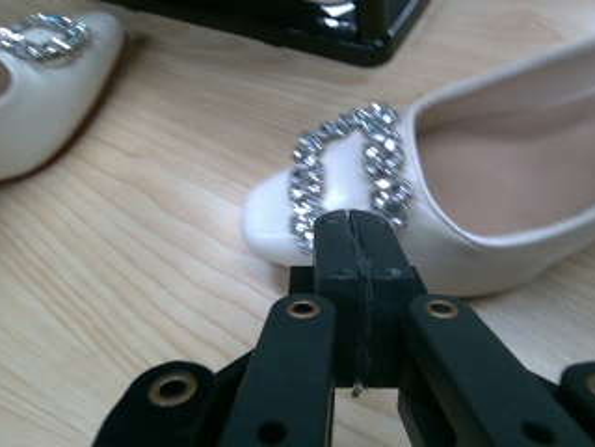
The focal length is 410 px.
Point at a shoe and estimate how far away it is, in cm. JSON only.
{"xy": [534, 155], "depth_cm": 17.3}
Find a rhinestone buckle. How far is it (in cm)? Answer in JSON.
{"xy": [56, 51], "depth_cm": 20.9}
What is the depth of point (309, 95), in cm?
21.5
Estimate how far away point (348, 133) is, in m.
0.15
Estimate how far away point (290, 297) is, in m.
0.07
